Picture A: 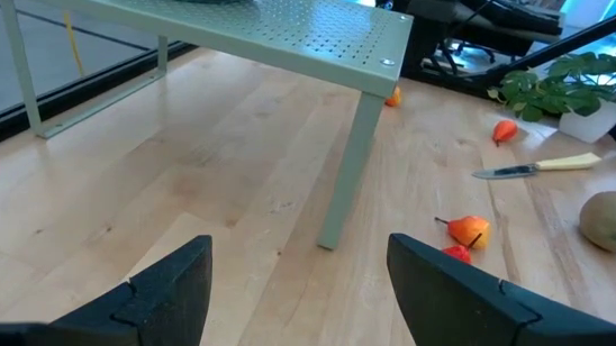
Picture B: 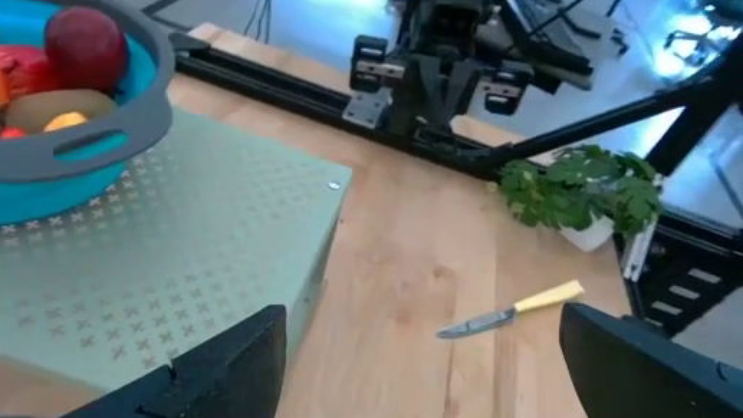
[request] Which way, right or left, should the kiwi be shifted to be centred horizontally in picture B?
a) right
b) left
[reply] a)
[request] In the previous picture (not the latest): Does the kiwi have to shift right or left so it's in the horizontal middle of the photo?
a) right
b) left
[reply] b)
